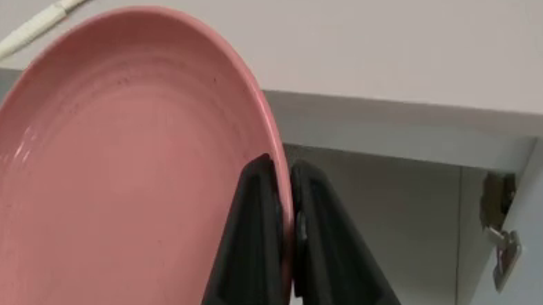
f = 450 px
Nearer to camera: the plate at x=102, y=225, or pixel x=463, y=257?
The plate at x=102, y=225
I'm wondering how far the plate at x=102, y=225 is from pixel x=149, y=148.
3.6 cm
For this image, determine the depth of pixel x=97, y=106.
18.0 cm
Please compute the straight-line distance between pixel x=254, y=195 and pixel x=420, y=3.
32.5 cm
In terms of depth, which comes first from the camera: pixel x=420, y=3 or pixel x=449, y=202?
Pixel x=420, y=3
If I'm looking through this camera, how far away is pixel x=149, y=148?
16.6 cm
